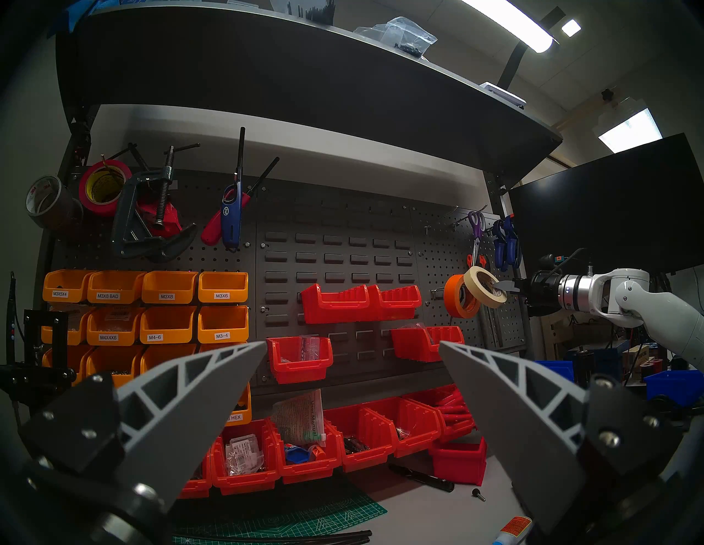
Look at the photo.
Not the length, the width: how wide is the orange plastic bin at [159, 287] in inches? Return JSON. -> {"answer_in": 3.7}
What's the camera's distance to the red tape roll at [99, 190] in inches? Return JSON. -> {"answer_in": 17.8}
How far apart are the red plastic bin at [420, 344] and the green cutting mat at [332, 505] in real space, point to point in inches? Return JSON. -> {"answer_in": 14.3}
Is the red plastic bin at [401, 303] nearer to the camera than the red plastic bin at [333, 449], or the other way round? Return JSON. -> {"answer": "red plastic bin at [333, 449]"}
